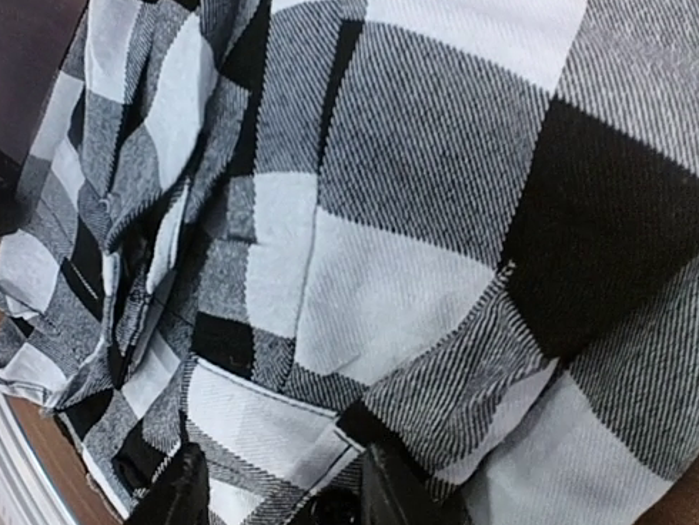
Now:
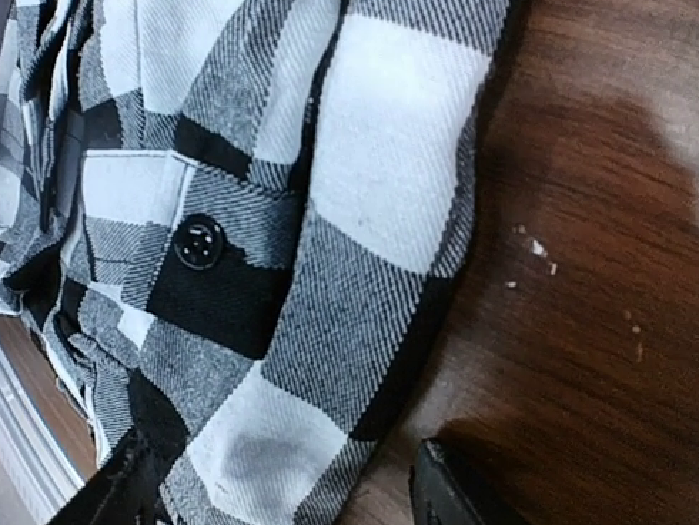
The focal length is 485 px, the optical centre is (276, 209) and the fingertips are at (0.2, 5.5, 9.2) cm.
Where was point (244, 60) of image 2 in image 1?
[466, 413]
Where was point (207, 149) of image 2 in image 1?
[379, 441]
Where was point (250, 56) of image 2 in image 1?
[474, 411]
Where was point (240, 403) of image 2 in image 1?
out of view
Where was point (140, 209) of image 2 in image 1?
[271, 455]
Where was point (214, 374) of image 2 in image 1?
out of view
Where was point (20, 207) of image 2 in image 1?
[56, 295]
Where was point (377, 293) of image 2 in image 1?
out of view
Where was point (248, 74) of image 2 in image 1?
[465, 425]
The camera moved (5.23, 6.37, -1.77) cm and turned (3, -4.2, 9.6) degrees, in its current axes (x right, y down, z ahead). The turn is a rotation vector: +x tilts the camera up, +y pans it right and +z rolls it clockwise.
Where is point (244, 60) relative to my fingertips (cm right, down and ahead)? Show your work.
In image 1: (466, 413)
Lens distortion: significant, but it mostly cancels in the depth
Without the rotation = (466, 413) rotated by (-3, 4.2, -9.6) degrees = (549, 411)
Parallax in y = 411 - 60 = 351 px
Pixels from centre = 411 - 209 = 202 px
Depth = (focal length × move down - pixels from centre × move ahead) / parallax = (485 × 6.37 - 202 × (-1.77)) / 351 = (3089.45 - (-357.54)) / 351 = 3446.99 / 351 = 9.8 cm
Right of the camera = (x - centre x) × depth / focal length = (244 - 276) × 9.8 / 485 = -0.6 cm
Down from the camera = (y - centre y) × depth / focal length = (60 - 209) × 9.8 / 485 = -3.0 cm
Offset = (right, down, depth) - fingertips = (-0.6, -3.0, 9.8) - (0.2, 5.5, 9.2) = (-0.8, -8.5, 0.6) cm
Is that point where the fingertips would close? no
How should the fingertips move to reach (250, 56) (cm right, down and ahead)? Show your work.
In image 1: (474, 411)
Lens distortion: significant, but it mostly cancels in the depth
Without the rotation = (474, 411) rotated by (-3, 4.2, -9.6) degrees = (557, 408)
Parallax in y = 408 - 56 = 352 px
Pixels from centre = 408 - 209 = 199 px
Depth = (focal length × move down - pixels from centre × move ahead) / parallax = (485 × 6.37 - 199 × (-1.77)) / 352 = (3089.45 - (-352.23)) / 352 = 3441.68 / 352 = 9.8 cm
Right of the camera = (x - centre x) × depth / focal length = (250 - 276) × 9.8 / 485 = -0.5 cm
Down from the camera = (y - centre y) × depth / focal length = (56 - 209) × 9.8 / 485 = -3.1 cm
Offset = (right, down, depth) - fingertips = (-0.5, -3.1, 9.8) - (0.2, 5.5, 9.2) = (-0.7, -8.6, 0.6) cm
Is that point where the fingertips would close? no
